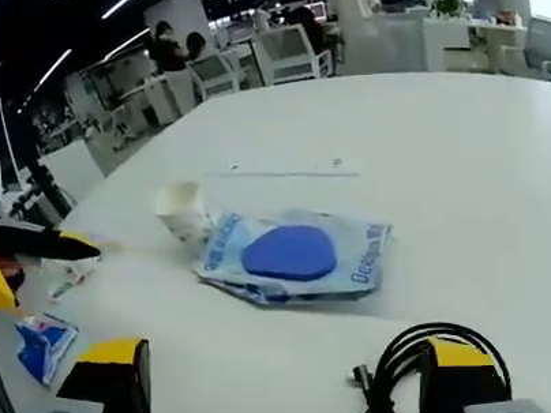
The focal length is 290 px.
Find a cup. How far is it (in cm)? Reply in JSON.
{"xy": [191, 220], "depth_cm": 33.8}
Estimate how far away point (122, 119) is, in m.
4.266
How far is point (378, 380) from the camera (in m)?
0.181
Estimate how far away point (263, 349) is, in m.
0.249
